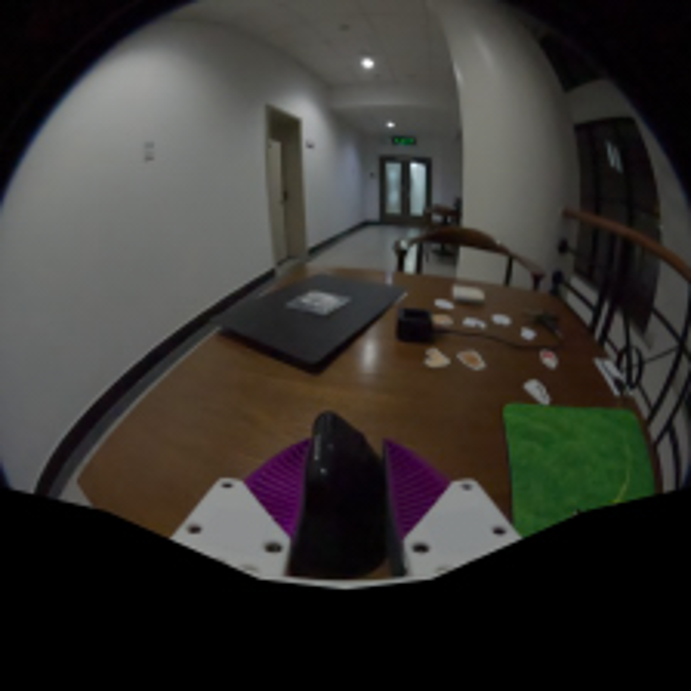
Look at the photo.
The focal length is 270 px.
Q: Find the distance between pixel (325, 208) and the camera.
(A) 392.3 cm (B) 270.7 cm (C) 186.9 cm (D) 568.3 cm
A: (A)
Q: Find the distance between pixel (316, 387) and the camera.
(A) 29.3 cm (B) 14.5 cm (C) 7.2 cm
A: (A)
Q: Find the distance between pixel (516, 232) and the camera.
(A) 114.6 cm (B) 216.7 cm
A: (A)
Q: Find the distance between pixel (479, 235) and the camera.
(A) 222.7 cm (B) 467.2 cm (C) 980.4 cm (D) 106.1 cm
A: (D)
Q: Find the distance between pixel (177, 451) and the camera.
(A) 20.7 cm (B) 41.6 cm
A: (A)
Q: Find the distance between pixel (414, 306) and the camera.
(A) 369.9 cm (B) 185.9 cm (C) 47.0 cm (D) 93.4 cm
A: (C)
